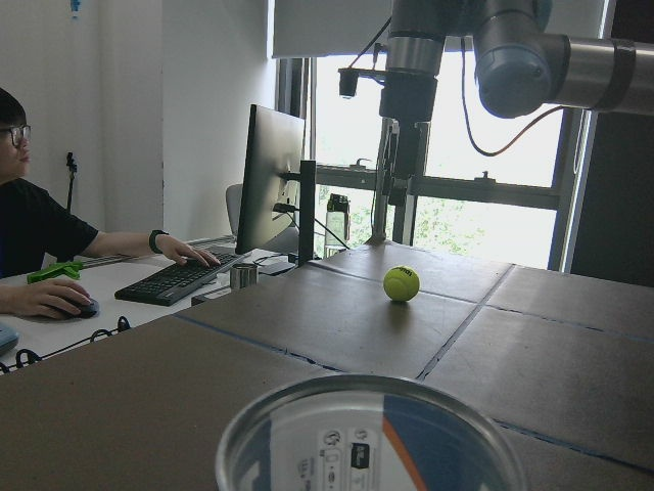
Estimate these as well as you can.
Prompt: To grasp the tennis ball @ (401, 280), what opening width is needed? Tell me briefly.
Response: 6.4 centimeters

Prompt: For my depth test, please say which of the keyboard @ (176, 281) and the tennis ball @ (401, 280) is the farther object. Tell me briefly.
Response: The keyboard, I'd say.

